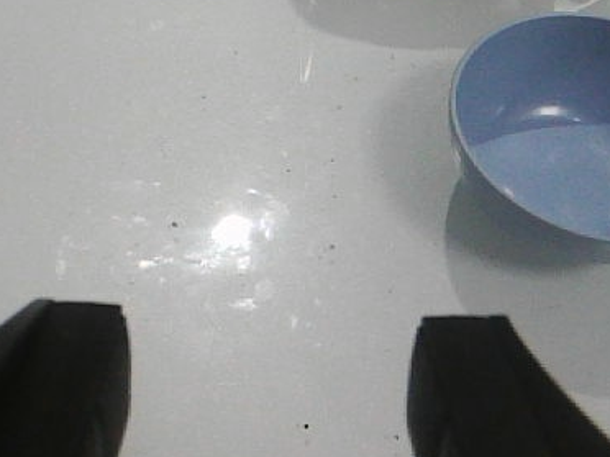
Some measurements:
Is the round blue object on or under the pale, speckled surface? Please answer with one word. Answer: On
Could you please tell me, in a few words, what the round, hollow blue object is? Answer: A blue bowl
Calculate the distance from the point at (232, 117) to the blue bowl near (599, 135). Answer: 0.19 m
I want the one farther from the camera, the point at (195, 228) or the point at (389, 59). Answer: The point at (389, 59)
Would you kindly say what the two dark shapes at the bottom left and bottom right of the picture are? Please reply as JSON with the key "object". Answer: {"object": "gripper fingers"}
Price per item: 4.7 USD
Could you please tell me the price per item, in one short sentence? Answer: The price per item is 4.7 USD.
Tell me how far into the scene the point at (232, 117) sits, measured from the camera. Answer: 0.43 m
